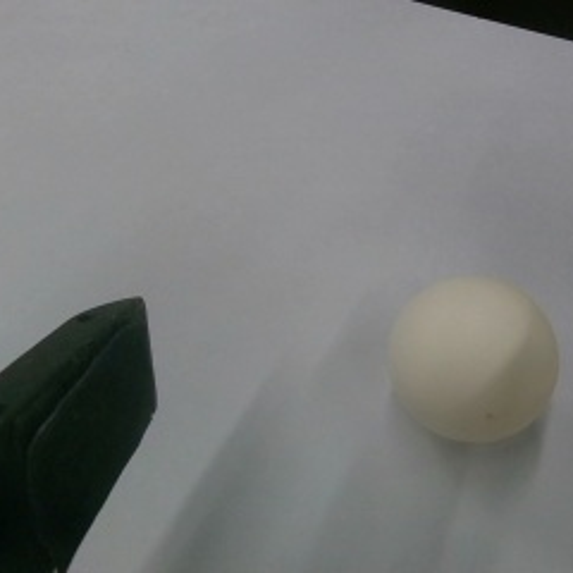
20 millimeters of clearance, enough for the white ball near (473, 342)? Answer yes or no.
No
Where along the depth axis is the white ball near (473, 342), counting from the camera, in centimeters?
Roughly 11.2 centimeters.
